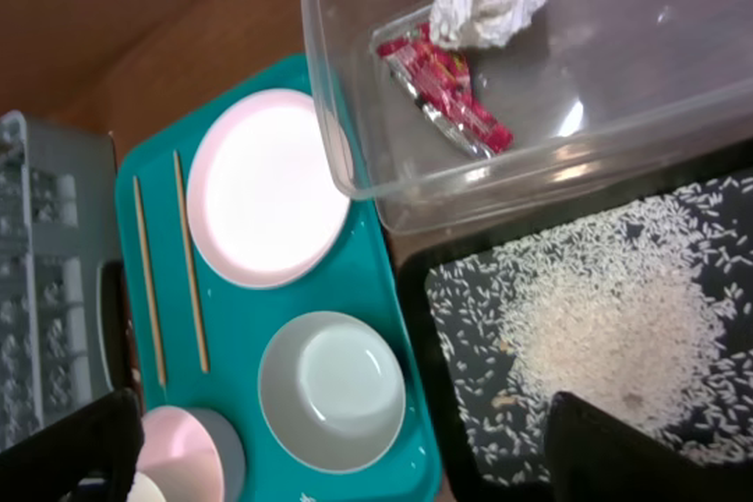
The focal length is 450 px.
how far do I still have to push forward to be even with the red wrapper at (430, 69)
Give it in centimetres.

29.5

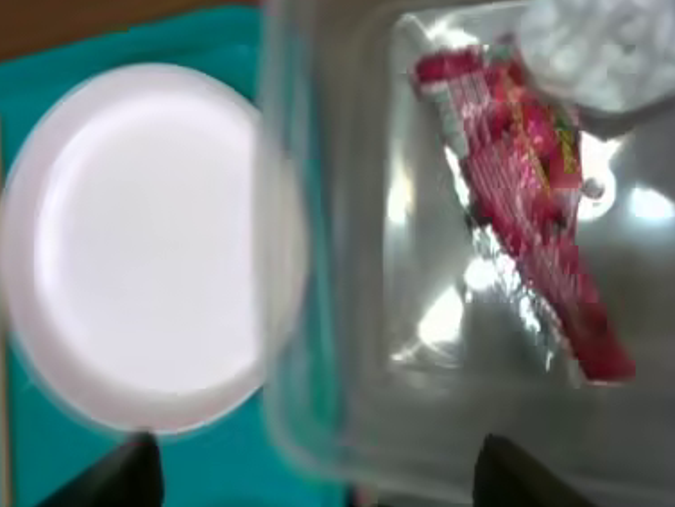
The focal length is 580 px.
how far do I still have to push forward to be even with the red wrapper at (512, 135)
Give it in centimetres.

14.3

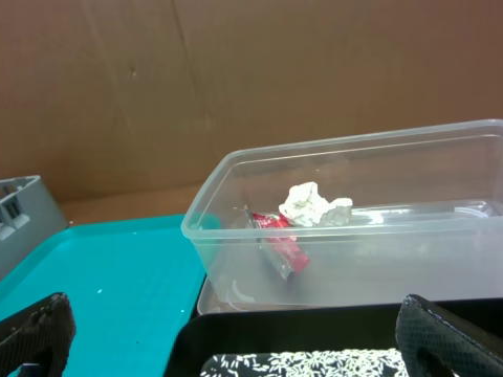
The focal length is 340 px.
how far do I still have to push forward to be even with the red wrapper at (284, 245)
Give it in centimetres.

16.3

